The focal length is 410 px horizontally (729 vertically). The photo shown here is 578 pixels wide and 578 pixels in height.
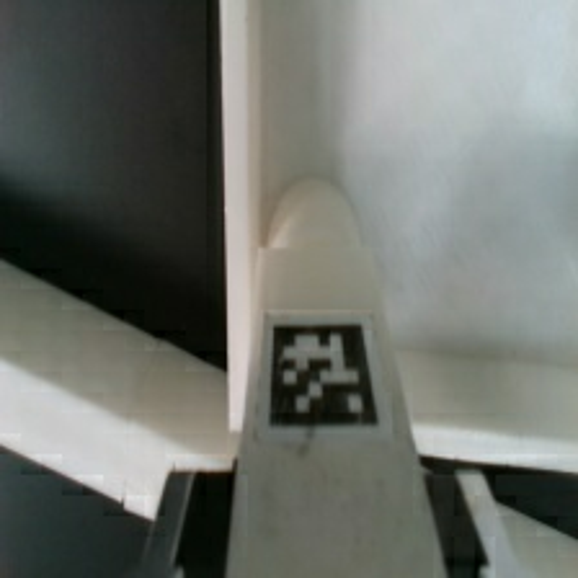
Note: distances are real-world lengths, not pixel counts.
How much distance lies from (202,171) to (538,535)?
0.156m

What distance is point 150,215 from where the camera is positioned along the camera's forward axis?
0.489 feet

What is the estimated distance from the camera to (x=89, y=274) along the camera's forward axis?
0.156 m

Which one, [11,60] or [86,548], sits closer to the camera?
[11,60]

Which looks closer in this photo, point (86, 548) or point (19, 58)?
point (19, 58)

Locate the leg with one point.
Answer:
[323,388]

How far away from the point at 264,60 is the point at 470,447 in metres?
0.102

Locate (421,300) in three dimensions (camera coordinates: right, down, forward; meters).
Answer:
(0.048, 0.003, 0.151)

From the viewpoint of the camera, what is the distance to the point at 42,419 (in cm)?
13.9

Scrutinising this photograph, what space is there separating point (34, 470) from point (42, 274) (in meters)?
0.057

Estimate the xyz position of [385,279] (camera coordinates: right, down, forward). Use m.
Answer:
(0.034, -0.001, 0.150)

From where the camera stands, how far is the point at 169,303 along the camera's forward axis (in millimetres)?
158

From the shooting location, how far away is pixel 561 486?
0.170 meters

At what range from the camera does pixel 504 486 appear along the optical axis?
17.1cm

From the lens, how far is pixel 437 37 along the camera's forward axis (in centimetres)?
12.8

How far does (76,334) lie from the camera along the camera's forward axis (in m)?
0.149

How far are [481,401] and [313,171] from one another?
77mm

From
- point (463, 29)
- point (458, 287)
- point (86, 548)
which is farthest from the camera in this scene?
point (86, 548)
